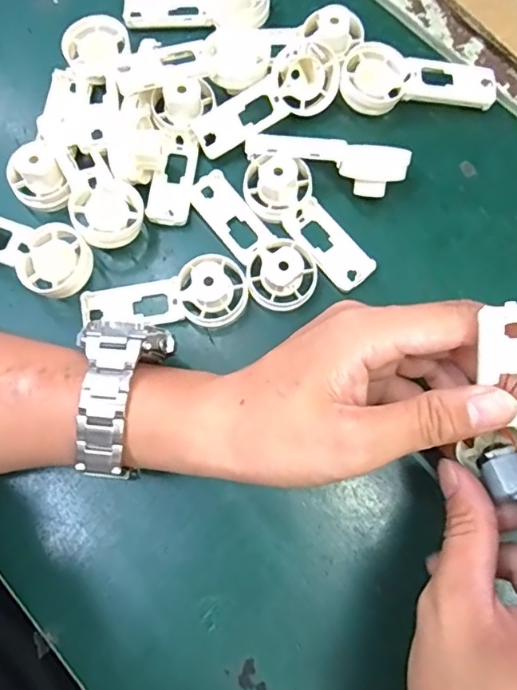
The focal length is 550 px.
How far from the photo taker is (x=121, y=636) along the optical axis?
0.277 meters

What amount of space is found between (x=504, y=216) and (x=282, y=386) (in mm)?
187

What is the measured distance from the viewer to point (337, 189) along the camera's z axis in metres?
0.323

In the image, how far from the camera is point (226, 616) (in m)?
0.279

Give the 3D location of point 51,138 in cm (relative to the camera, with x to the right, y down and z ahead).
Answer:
(-12.1, -12.1, 32.2)

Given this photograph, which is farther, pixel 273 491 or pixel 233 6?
pixel 233 6

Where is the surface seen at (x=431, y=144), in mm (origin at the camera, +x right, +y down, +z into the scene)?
(106, -123, 338)

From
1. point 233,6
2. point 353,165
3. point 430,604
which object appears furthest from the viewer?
point 233,6

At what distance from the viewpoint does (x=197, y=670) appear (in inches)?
10.77

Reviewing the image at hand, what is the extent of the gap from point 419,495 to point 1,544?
0.726ft

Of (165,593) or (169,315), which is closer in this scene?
(165,593)

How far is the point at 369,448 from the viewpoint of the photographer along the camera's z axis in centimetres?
21.6

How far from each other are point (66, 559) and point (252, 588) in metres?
0.098

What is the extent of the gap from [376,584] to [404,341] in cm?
13.6

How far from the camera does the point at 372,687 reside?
268 millimetres

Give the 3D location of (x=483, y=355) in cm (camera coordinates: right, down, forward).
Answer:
(8.8, 0.4, 21.5)

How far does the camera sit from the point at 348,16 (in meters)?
0.331

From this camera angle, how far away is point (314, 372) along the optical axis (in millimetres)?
230

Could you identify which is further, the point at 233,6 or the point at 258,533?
the point at 233,6

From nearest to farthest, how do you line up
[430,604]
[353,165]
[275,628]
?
[430,604]
[275,628]
[353,165]

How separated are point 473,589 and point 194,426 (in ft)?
0.419

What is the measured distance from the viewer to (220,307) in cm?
30.6

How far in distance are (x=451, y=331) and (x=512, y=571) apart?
4.18 inches
